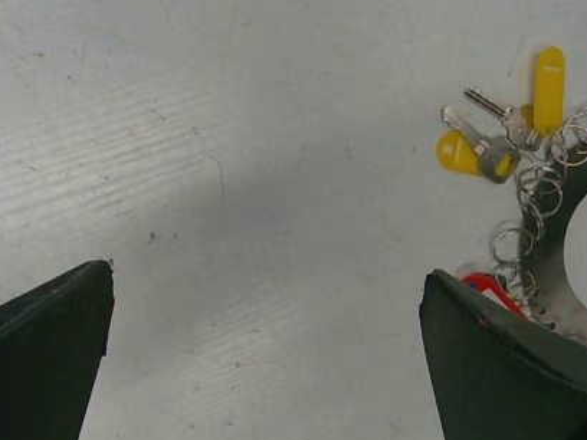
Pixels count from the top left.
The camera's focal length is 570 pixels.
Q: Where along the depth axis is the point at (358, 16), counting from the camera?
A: 0.295 m from the camera.
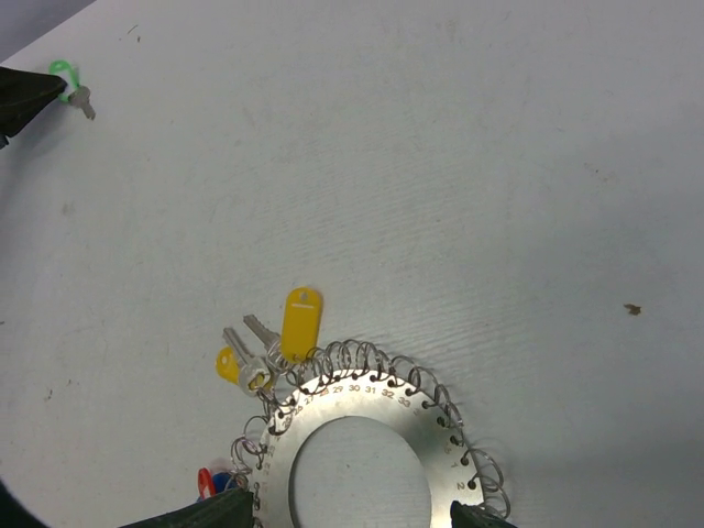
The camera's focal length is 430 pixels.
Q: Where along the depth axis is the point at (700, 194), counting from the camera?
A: 0.195 m from the camera.
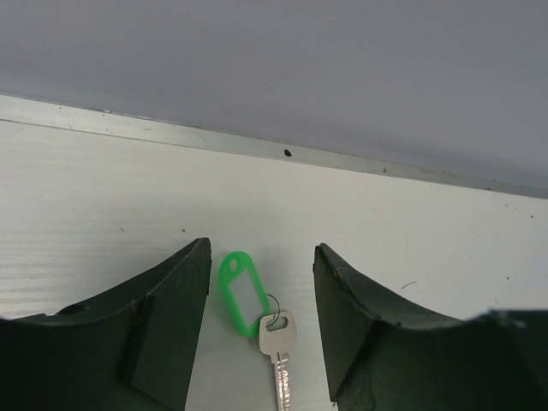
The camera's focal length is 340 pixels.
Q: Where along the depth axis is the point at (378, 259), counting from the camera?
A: 0.223 m from the camera.
